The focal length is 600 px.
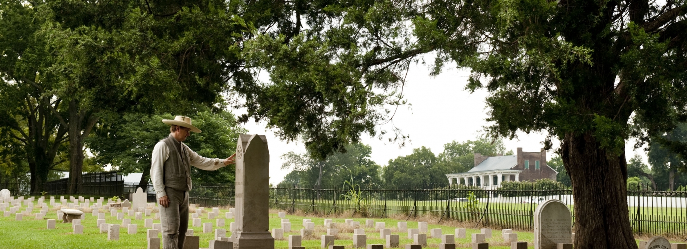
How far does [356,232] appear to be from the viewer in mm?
12578

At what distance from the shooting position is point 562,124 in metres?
8.29

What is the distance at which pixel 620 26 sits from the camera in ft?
33.1

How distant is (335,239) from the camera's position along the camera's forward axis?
1410 cm

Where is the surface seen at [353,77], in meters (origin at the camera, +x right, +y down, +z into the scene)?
(0.17, -0.81, 10.47)

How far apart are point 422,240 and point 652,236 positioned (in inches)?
320

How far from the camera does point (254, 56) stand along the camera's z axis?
33.2ft

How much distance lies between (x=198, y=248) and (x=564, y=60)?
19.8 ft

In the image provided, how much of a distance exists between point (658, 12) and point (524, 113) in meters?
3.19

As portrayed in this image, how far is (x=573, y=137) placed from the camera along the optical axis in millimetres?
11539

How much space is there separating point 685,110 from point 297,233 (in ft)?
30.9

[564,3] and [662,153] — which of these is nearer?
[564,3]

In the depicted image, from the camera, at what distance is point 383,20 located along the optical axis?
418 inches

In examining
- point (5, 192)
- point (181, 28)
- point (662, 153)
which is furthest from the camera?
point (662, 153)

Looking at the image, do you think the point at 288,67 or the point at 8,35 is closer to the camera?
the point at 288,67

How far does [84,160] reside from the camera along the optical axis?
172 ft

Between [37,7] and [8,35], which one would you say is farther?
[8,35]

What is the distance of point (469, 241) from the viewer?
14312 millimetres

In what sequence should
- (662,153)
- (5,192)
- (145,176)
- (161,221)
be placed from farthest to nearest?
(662,153), (145,176), (5,192), (161,221)

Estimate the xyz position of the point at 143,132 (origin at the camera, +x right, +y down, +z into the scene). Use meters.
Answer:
(-12.43, 0.47, 37.62)

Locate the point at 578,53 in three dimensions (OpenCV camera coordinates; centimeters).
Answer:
(310, -94, 798)

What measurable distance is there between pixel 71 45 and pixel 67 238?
4297 mm

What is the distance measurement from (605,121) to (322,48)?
462 cm
